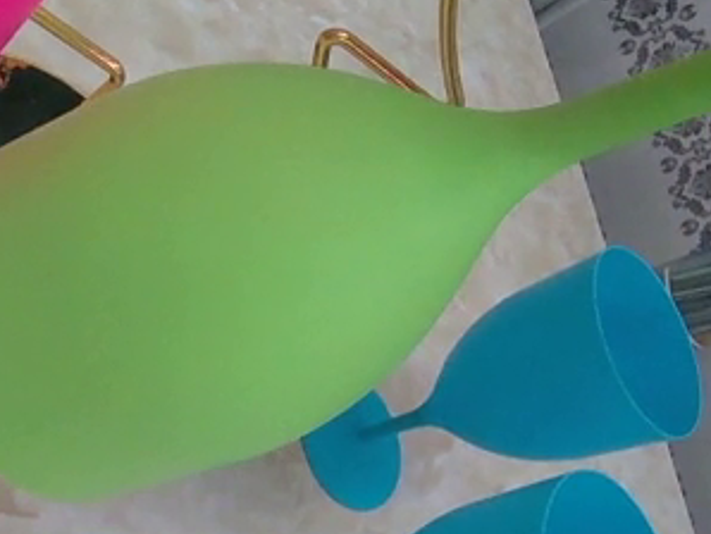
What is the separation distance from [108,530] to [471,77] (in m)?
0.504

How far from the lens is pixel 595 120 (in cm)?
15.9

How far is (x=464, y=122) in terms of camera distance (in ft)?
0.541

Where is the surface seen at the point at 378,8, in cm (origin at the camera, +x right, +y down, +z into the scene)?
(1.4, -18.3, 69.4)

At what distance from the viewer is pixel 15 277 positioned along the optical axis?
0.561ft

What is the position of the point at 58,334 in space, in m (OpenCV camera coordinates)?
(-0.055, 0.012, 0.167)

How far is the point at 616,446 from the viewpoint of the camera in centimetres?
39.3

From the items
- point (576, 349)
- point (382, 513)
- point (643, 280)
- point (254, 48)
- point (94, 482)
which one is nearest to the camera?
point (94, 482)

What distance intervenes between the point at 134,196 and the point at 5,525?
224 mm

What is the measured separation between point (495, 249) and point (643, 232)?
252 millimetres

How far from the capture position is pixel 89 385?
0.167 metres

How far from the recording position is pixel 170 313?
0.158 metres

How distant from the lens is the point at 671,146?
87.5 centimetres

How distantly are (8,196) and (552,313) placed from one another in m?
0.259

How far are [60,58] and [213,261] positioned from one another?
0.329 metres

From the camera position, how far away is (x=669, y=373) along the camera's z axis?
0.428 metres

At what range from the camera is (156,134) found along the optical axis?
0.545ft

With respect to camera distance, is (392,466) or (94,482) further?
(392,466)

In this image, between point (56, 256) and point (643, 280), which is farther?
point (643, 280)

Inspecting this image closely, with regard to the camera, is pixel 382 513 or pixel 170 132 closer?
pixel 170 132

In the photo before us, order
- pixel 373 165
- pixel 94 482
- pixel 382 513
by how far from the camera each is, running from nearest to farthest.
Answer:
pixel 373 165 < pixel 94 482 < pixel 382 513

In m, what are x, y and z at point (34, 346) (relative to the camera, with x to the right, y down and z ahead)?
(-0.060, 0.015, 0.171)

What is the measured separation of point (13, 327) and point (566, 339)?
25.5cm
